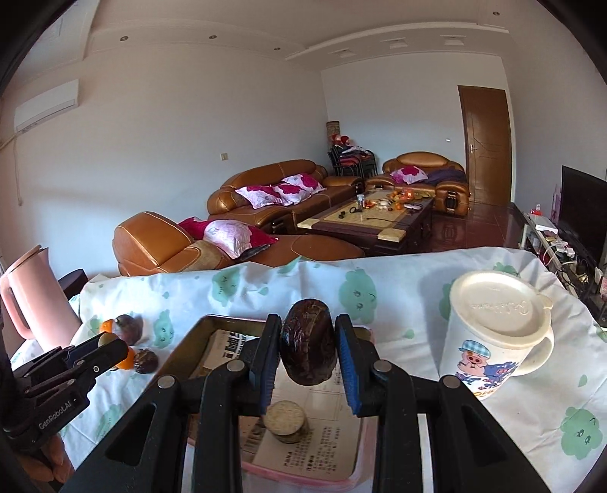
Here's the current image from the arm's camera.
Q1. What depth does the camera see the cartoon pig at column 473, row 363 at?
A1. 5.2 inches

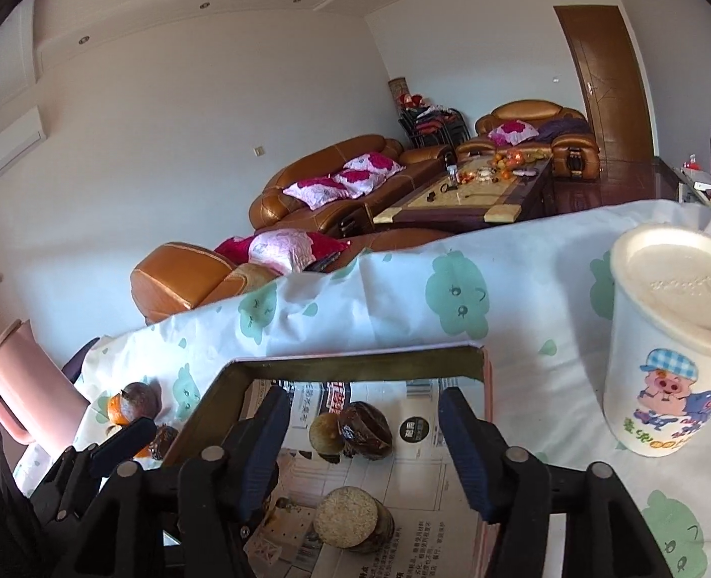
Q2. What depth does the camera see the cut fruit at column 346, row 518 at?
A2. 4.5 inches

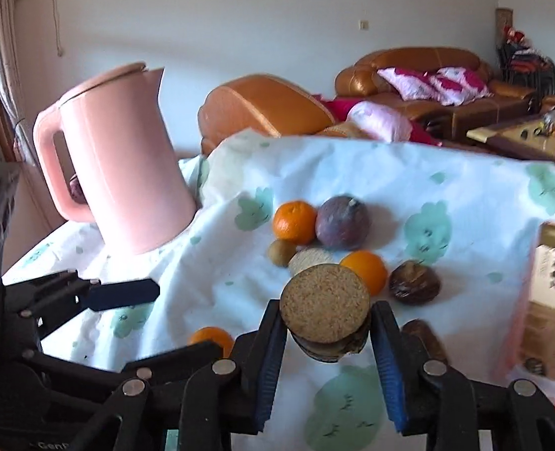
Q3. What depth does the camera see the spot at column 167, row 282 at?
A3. 10.5 inches

